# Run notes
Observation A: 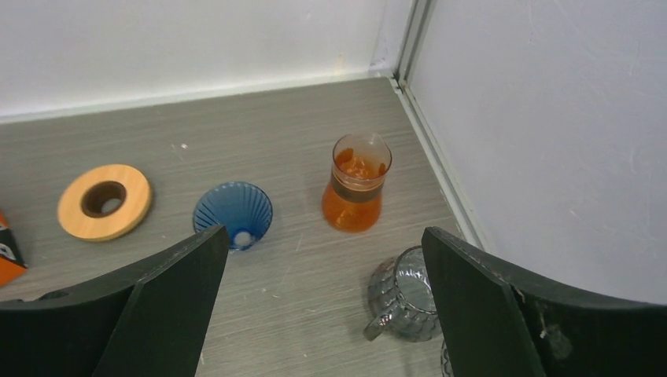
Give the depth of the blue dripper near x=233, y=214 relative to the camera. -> about 453 mm
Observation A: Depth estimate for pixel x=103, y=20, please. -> about 501 mm
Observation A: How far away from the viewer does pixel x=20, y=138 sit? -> about 551 mm
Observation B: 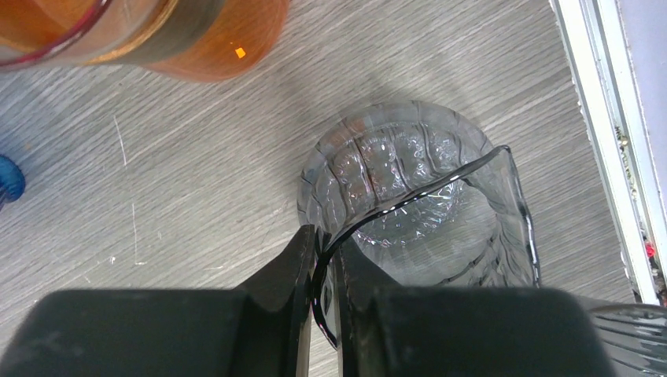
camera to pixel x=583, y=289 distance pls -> about 234 mm
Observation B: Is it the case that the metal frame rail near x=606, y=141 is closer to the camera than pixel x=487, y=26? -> no
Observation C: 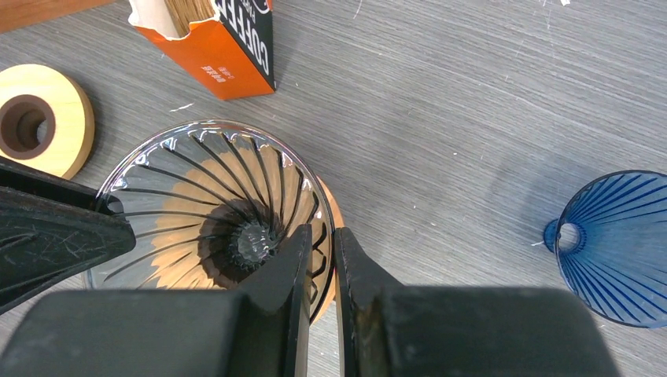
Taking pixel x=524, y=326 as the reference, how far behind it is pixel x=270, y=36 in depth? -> about 278 mm
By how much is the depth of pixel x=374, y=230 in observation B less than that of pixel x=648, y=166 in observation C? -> 76 mm
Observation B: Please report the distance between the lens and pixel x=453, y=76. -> about 182 mm
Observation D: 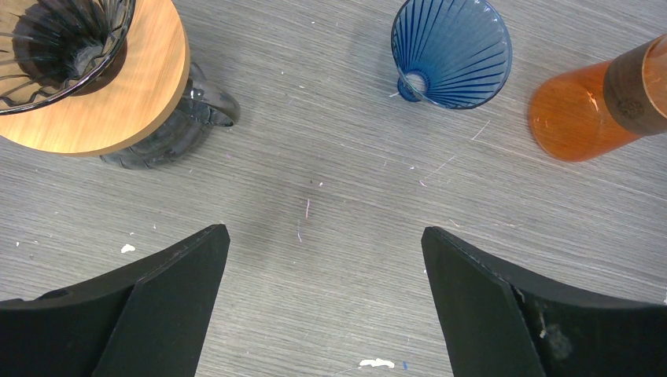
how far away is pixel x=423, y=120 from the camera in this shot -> about 325 mm
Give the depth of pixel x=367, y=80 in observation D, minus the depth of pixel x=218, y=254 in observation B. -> 100 mm
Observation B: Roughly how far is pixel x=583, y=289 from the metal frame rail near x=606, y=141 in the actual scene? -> about 104 mm
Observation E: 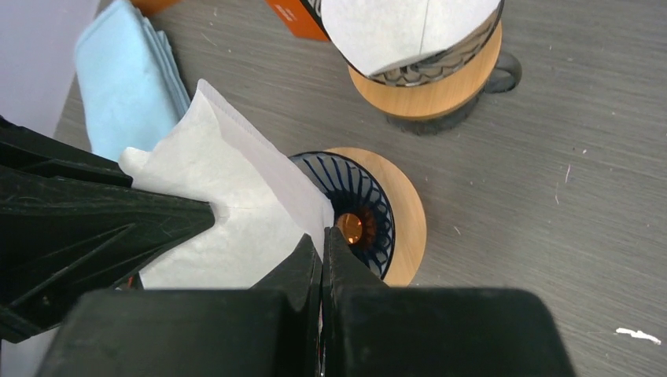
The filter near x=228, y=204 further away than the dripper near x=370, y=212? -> no
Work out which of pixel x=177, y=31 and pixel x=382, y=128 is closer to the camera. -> pixel x=382, y=128
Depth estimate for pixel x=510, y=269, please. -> about 331 mm
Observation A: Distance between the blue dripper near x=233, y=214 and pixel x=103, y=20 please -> about 357 mm
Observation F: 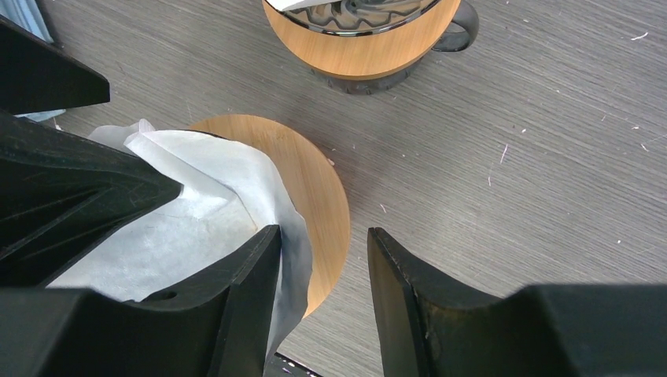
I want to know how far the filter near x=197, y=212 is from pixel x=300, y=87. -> about 194 mm
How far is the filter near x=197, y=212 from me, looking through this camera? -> about 151 mm
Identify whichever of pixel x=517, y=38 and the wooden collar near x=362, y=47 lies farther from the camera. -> pixel x=517, y=38
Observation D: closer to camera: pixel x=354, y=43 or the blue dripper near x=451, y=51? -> the blue dripper near x=451, y=51
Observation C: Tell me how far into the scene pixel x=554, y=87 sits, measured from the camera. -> about 288 mm
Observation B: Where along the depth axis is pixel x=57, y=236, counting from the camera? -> about 215 mm
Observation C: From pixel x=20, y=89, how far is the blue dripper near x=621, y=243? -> about 519 mm
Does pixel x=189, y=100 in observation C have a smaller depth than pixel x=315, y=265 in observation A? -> yes
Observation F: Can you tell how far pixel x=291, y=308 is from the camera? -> about 143 mm
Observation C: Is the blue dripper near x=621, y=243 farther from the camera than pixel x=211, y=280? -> yes
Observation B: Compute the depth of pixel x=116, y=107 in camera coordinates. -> about 186 mm
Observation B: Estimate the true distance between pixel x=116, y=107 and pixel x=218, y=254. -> about 104 mm
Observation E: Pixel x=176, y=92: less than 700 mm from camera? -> yes
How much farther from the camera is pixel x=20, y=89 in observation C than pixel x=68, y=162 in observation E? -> 186 mm
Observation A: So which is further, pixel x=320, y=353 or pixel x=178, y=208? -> pixel x=178, y=208
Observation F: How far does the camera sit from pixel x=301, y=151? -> about 174 mm
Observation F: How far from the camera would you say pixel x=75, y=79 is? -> about 157 mm
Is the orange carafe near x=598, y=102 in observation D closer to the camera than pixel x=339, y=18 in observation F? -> no
